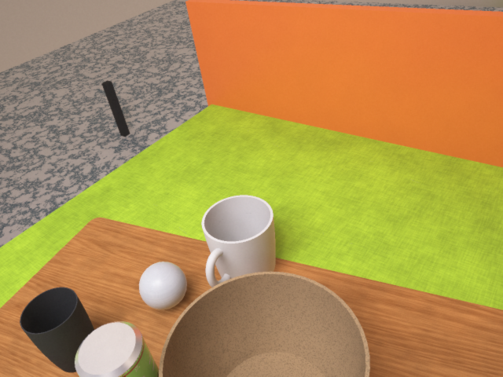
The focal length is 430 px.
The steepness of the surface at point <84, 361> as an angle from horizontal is 0 degrees.
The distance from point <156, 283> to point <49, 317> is 12 cm.
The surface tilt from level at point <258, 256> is 87 degrees.
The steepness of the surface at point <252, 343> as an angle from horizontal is 65 degrees.
